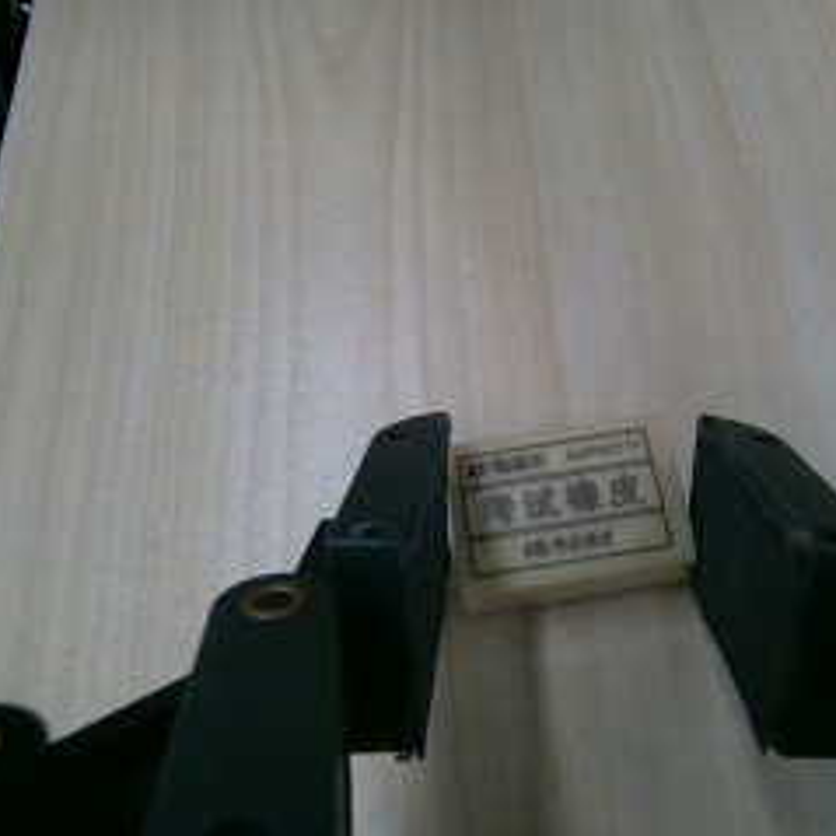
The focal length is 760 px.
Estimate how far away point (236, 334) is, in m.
0.133
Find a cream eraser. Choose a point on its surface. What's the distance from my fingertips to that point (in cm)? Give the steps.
Where the fingertips would meet: at (555, 463), depth ~ 11.2 cm
Cream eraser: at (564, 498), depth ~ 10.6 cm
Ahead = object depth - fingertip depth = 10.6 - 11.2 = -0.6 cm
Right of the fingertips ~ 0.1 cm
Down from the fingertips ~ 0.4 cm
Distance = sqrt(ahead**2 + right**2 + down**2) = sqrt((-0.6)**2 + 0.1**2 + 0.4**2) = 0.7 cm
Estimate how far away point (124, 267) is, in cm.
13.9
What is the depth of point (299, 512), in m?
0.120
